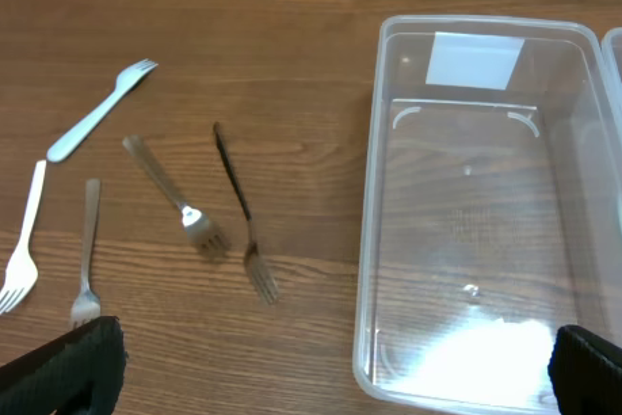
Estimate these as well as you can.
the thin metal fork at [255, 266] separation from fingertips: 293 mm
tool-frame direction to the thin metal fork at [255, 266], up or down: down
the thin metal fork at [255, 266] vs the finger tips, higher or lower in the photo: higher
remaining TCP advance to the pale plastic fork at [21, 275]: 231 mm
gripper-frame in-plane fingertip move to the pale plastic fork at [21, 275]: left 275 mm, then down 164 mm
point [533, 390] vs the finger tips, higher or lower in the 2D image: lower
